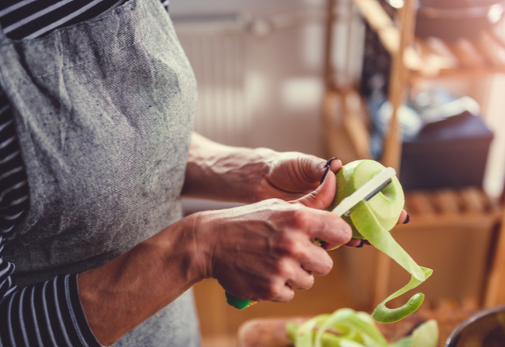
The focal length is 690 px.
**Question:** Figure out the length of the vegetable peeler. In inches, please. Return JSON.
**Answer:** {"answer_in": 7.9}

**Question:** How far does the vegetable peeler lie from the point of view of this shot? In inches, please. Return JSON.
**Answer:** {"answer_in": 25.4}

